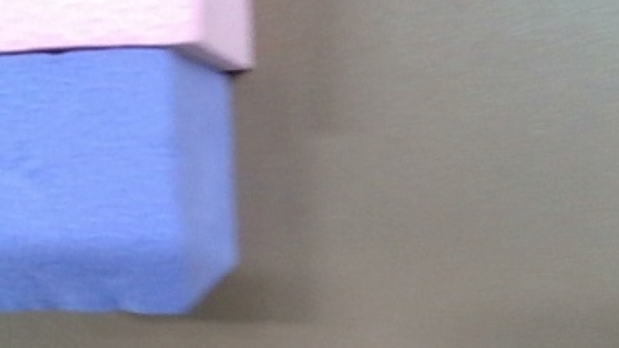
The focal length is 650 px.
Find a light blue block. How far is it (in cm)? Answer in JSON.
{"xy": [87, 160], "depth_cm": 14.1}
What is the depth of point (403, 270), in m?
0.196
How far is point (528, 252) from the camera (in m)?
0.191
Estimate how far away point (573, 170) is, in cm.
18.7
